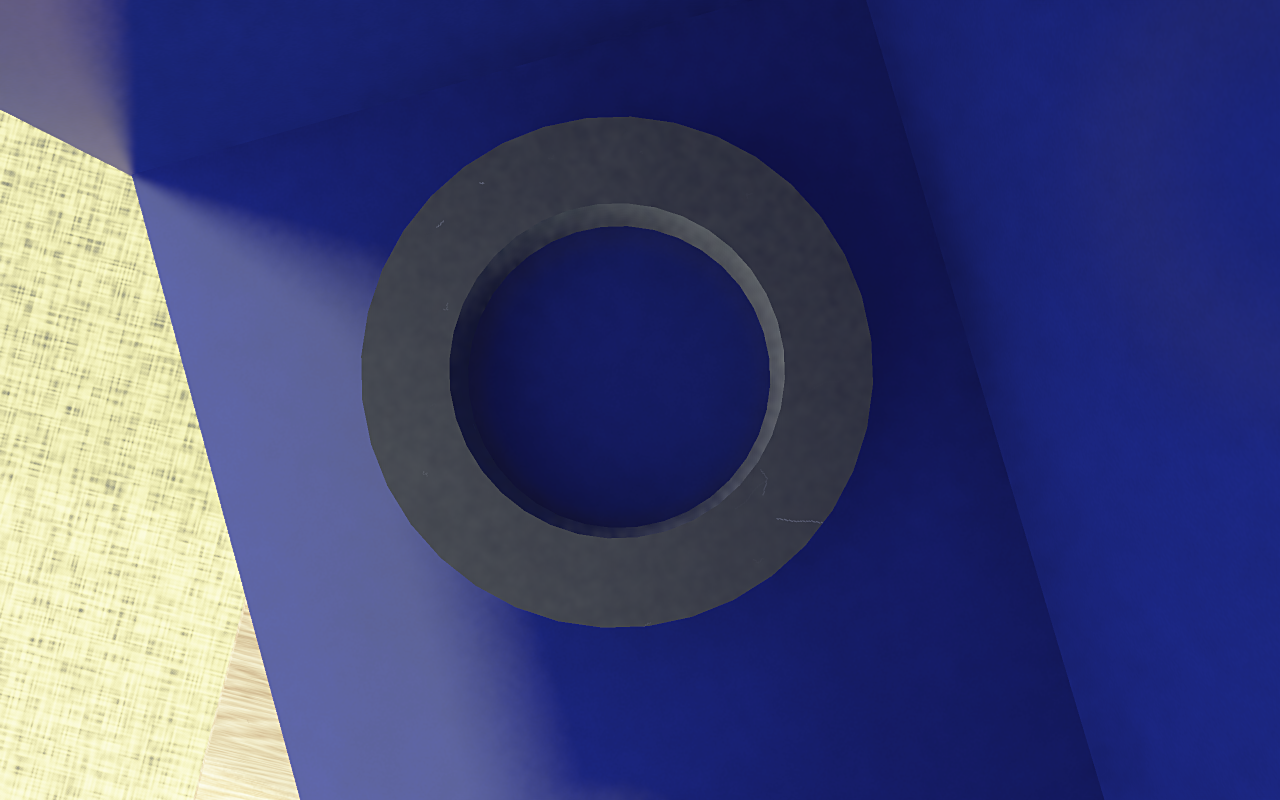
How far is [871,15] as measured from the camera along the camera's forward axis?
0.242 metres

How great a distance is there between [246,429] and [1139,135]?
0.669ft

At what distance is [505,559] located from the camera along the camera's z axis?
21.4 centimetres

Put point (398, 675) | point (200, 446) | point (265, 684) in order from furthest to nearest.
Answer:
point (200, 446)
point (265, 684)
point (398, 675)

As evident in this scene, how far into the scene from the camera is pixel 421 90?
0.789 feet

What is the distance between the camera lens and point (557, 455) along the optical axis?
23.9 cm

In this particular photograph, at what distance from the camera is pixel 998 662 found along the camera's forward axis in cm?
23.7

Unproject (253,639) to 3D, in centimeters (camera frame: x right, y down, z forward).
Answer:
(-20.6, 12.7, 50.7)

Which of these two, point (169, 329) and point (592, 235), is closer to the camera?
point (592, 235)

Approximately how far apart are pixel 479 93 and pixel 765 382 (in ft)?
0.338

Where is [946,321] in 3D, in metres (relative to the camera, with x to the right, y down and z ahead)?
(0.077, -0.020, 0.240)

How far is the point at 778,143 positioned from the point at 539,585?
0.408ft

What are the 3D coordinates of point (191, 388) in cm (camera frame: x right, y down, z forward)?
(-11.3, -0.3, 23.9)

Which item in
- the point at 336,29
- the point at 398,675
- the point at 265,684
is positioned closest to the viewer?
the point at 336,29

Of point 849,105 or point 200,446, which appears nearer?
point 849,105

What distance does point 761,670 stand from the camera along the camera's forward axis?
23.7cm

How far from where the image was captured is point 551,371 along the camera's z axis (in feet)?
0.787

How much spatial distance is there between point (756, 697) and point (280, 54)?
184mm

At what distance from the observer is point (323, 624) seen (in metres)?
0.238

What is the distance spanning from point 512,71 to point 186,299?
3.95 inches

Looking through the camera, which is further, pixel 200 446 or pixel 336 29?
pixel 200 446

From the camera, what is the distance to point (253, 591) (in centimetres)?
23.8

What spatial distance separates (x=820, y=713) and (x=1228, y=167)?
15.8cm
